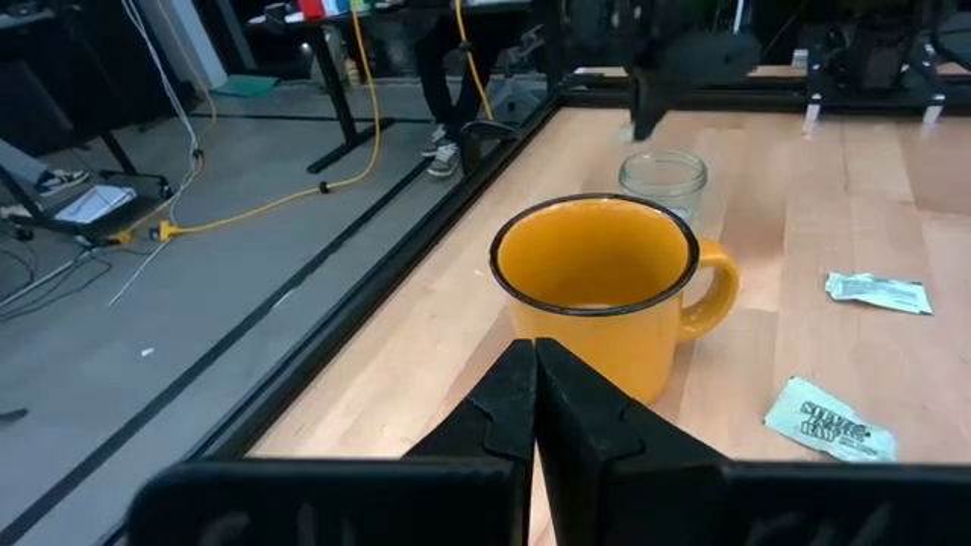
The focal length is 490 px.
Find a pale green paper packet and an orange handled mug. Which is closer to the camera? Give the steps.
Pale green paper packet: pixel (810, 417), depth ≈ 26.5 cm
Orange handled mug: pixel (598, 255), depth ≈ 31.6 cm
Depths: 26.5 < 31.6
Closer to the camera: pale green paper packet
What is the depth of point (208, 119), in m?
4.169
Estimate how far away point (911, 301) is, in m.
0.330
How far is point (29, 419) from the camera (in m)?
1.619
